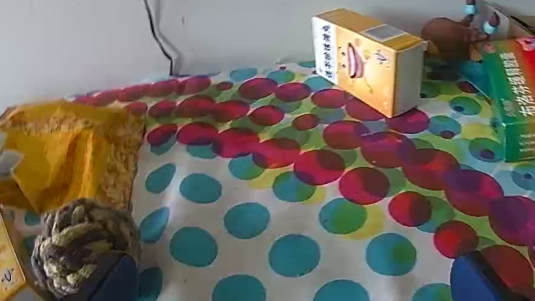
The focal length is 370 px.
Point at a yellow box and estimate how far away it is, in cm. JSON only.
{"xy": [364, 56], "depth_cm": 24.1}
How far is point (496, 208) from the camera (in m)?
0.177
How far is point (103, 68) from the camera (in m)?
0.322
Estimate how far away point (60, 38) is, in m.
0.298
